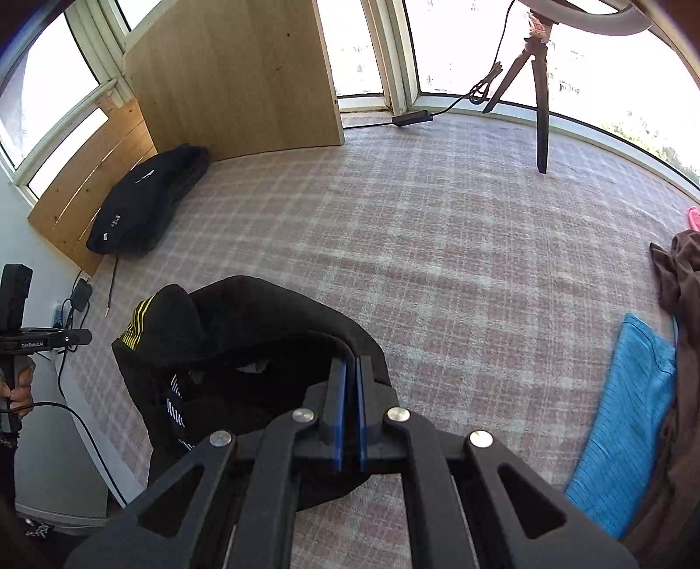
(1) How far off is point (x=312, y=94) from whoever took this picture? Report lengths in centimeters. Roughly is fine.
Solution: 32 centimeters
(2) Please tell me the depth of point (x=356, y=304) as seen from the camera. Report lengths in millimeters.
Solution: 230 millimeters
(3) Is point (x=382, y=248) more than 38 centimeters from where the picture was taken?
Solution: nope
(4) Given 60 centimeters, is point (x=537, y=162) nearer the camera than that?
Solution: yep
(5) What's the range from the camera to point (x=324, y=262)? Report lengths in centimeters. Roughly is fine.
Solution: 26 centimeters
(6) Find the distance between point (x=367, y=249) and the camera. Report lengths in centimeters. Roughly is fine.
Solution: 26 centimeters
